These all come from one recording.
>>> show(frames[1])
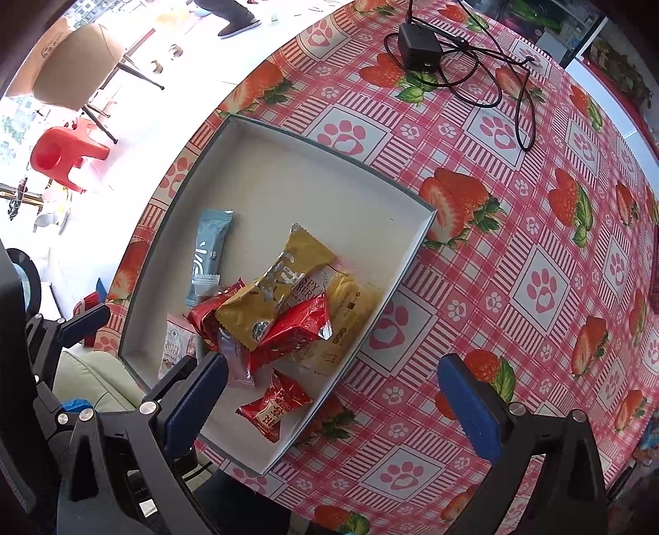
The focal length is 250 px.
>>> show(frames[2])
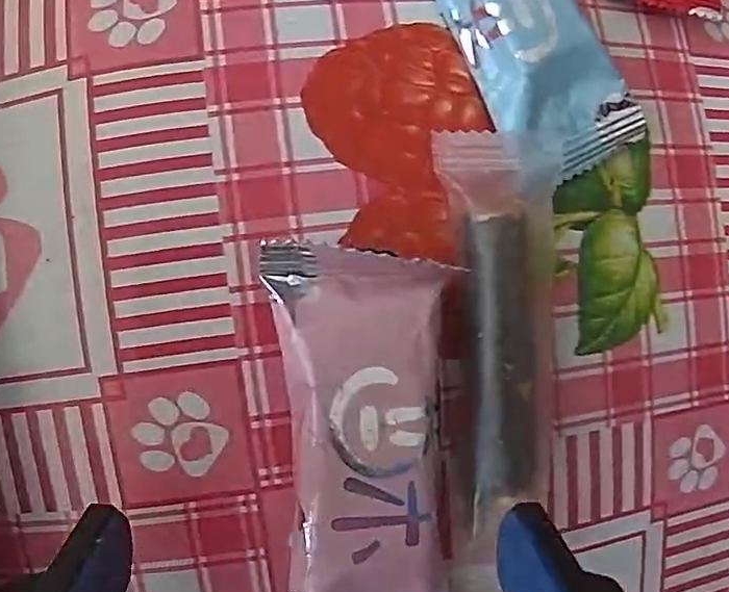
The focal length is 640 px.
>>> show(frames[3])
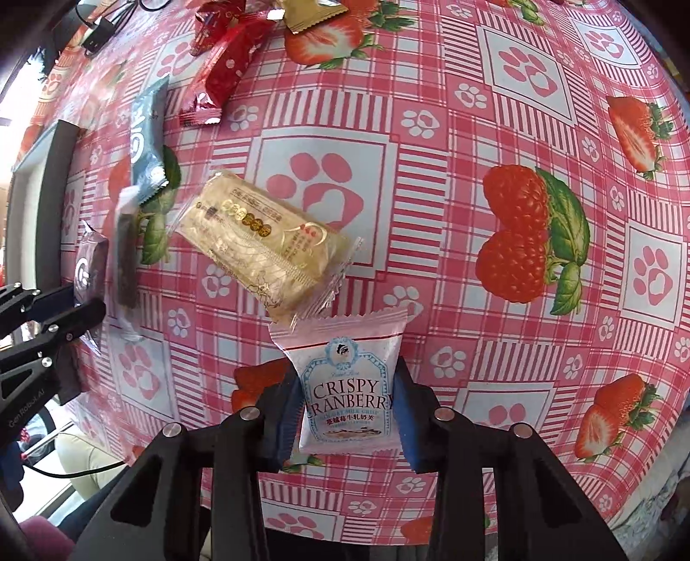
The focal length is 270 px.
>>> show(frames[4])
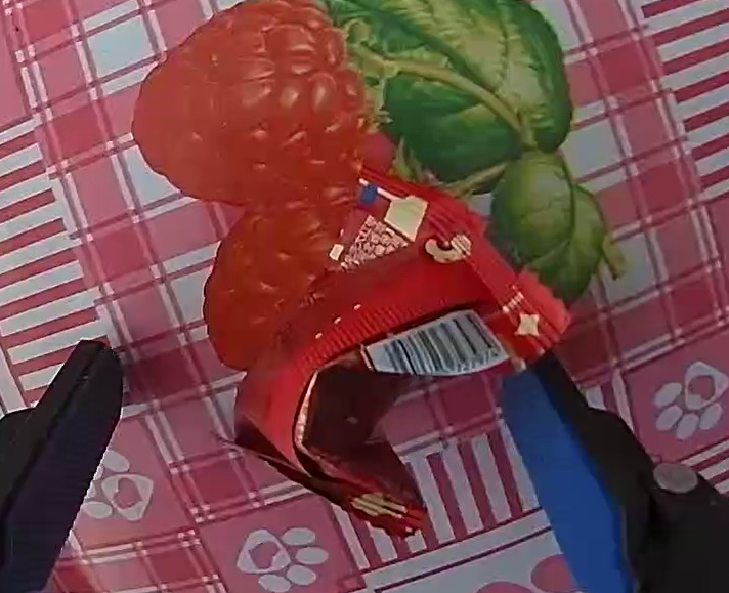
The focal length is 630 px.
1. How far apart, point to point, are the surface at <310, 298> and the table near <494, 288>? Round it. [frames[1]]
Estimated: 17 centimeters.
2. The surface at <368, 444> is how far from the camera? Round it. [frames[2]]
It's about 13 centimeters away.
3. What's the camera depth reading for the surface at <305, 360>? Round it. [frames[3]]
The depth is 11 centimeters.
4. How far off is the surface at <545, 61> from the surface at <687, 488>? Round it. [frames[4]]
Around 8 centimeters, point to point.
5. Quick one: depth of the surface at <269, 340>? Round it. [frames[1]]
I'd say 18 centimeters.
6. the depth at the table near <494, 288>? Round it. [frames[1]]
20 centimeters or so.
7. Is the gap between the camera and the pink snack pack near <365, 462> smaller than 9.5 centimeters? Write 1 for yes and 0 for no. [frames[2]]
0
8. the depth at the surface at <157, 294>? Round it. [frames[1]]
About 23 centimeters from the camera.
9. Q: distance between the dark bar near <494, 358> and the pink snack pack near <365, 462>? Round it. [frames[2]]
Approximately 4 centimeters.
